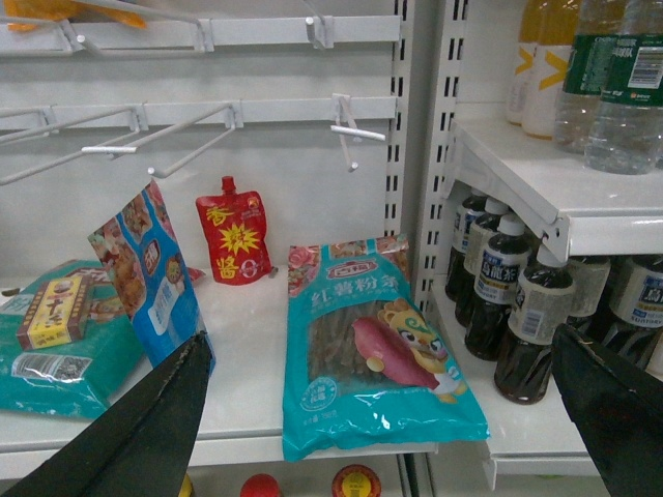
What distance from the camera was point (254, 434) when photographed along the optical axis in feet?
1.43

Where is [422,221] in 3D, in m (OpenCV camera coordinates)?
(0.139, -0.064, 0.710)

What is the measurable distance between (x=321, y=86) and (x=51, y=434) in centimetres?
53.4

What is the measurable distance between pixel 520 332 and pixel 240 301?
395 millimetres

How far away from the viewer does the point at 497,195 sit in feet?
1.43

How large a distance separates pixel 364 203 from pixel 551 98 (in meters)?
0.31

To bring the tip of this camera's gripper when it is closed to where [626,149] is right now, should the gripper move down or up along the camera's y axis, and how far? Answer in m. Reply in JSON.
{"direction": "up", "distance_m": 0.123}

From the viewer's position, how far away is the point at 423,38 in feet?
1.95

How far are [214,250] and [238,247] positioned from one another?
37 millimetres

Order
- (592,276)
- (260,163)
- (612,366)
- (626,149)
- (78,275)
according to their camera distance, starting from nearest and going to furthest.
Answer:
(612,366)
(626,149)
(592,276)
(78,275)
(260,163)

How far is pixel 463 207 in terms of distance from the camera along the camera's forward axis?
0.65 m

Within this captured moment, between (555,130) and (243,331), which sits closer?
(555,130)

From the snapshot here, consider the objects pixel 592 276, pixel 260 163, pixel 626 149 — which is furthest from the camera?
pixel 260 163

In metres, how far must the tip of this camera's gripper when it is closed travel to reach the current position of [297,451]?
0.35

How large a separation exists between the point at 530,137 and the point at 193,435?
1.785 ft

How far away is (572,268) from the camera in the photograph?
497 millimetres

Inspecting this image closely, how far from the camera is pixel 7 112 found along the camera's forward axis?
548mm

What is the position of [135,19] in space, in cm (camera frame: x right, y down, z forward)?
(-25.2, -29.6, 50.7)

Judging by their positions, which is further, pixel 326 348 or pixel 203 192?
pixel 203 192

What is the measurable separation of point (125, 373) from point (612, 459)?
507 mm

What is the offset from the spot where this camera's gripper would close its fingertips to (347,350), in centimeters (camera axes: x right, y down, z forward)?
(0.0, 8.4, 38.2)

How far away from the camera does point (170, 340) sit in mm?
424

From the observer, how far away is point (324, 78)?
1.909ft

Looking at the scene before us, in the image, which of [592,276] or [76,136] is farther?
[76,136]

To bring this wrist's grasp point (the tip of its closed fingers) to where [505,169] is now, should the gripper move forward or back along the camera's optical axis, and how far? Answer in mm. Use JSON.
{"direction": "forward", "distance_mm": 323}

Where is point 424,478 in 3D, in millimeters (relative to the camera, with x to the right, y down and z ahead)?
(147, 386, 723)

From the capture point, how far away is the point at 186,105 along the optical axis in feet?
1.86
